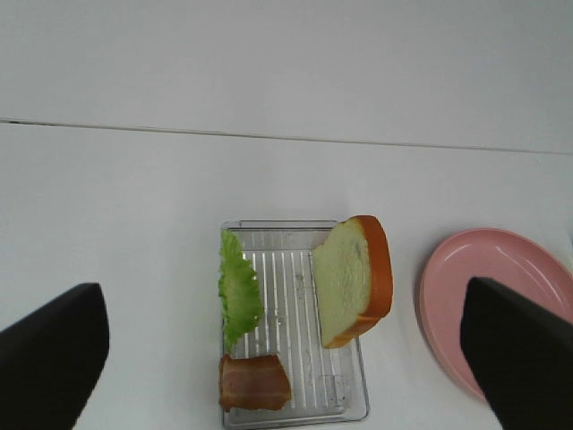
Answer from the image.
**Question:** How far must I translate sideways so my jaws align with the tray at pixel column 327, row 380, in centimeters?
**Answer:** right: 4.7

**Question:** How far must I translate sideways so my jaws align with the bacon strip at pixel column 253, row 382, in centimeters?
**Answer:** left: 2.7

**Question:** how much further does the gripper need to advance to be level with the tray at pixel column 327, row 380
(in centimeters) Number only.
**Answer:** 25.5

